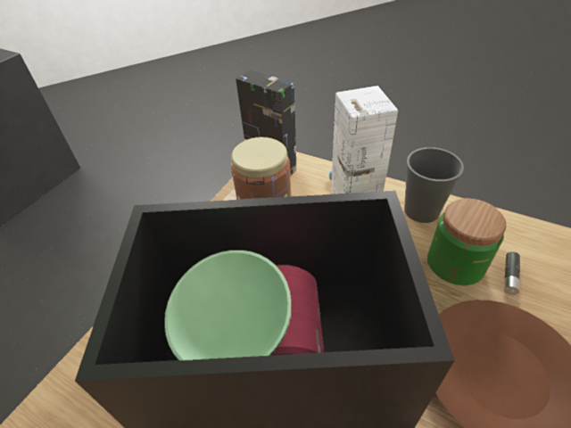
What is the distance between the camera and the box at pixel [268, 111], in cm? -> 64.4
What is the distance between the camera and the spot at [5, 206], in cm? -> 185.8
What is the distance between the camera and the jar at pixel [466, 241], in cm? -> 49.3
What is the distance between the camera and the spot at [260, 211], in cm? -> 44.9
